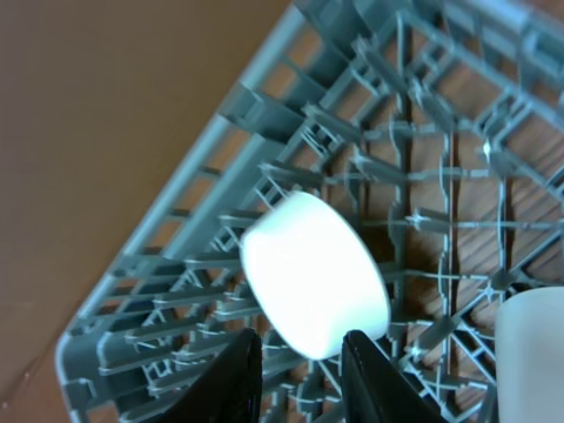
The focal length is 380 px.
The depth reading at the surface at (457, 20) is 246mm.
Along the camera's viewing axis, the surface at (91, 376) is 412mm out.
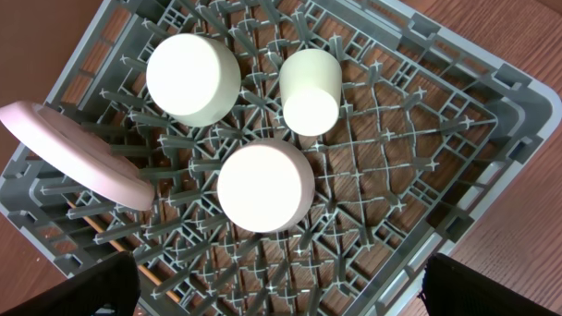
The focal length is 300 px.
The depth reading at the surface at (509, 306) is 62mm.
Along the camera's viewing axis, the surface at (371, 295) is 376mm out.
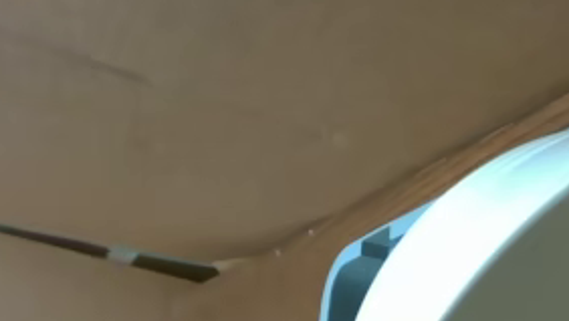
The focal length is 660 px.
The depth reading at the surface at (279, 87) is 431mm.
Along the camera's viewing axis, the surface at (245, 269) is 859mm out.
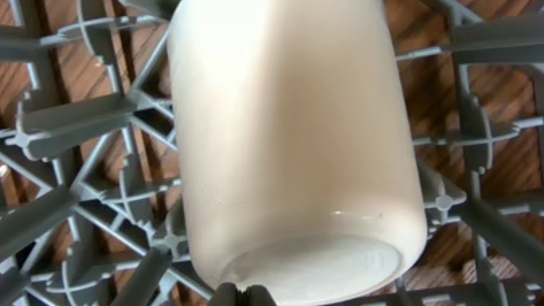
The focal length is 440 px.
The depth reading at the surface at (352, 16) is 119mm.
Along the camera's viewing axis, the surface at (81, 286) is 190mm out.
